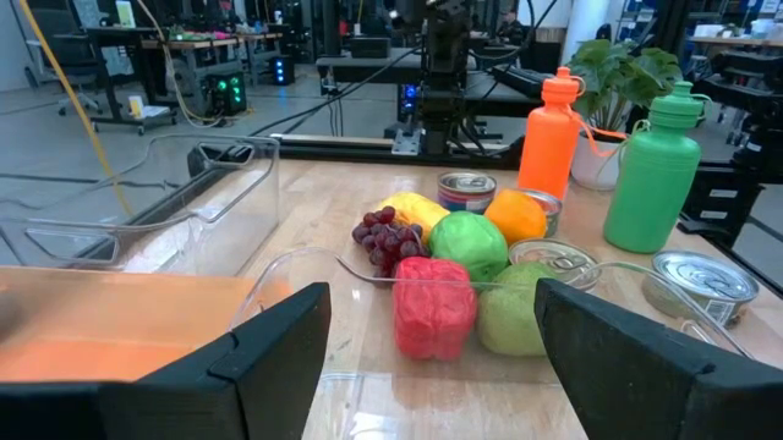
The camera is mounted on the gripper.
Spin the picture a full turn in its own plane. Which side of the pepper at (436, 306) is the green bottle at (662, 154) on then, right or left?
right

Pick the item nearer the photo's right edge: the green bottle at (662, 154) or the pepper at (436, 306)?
the green bottle

